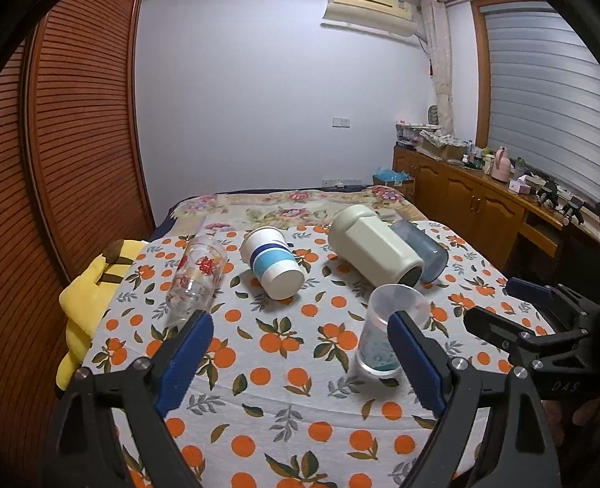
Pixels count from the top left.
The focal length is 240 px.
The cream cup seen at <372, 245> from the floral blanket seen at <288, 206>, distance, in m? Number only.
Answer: 1.03
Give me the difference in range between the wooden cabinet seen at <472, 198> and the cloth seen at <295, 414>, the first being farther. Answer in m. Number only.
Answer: 1.14
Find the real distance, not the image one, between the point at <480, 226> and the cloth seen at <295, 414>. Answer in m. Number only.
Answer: 1.65
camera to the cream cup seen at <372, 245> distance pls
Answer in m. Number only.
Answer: 0.31
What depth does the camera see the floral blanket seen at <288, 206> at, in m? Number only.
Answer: 1.31
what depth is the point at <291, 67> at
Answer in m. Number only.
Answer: 1.72
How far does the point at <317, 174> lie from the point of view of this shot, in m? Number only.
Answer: 2.28
